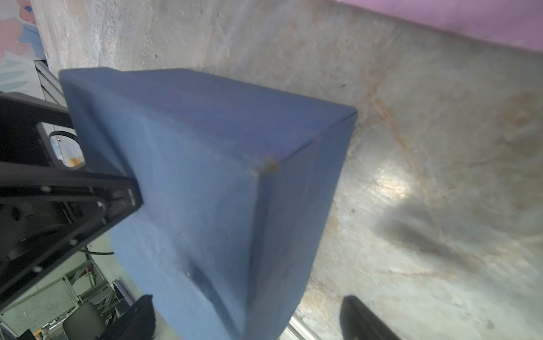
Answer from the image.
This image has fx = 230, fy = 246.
Please tell me the depth of point (273, 331) as seen from the camera. Answer in centimetres. Format: JSON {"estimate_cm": 12.2}
Please tell me the depth of point (442, 332) as seen from the camera. Answer in centimetres. Format: JSON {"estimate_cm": 11.7}
Please tell me the depth of point (319, 264) as seen from the camera. Answer in centimetres. Format: JSON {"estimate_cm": 14.7}
Please tell me the depth of point (377, 225) as seen from the camera. Answer in centimetres. Format: JSON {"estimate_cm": 11.8}
Please tell me the depth of point (319, 279) as seen from the camera. Answer in centimetres. Format: JSON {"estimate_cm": 15.1}
Please tell me the depth of point (434, 55) as seen from the camera. Answer in centimetres. Format: JSON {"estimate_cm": 8.8}
Checking: how far is point (388, 312) from my camera right now? Answer in centimetres. Format: JSON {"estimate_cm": 13.1}
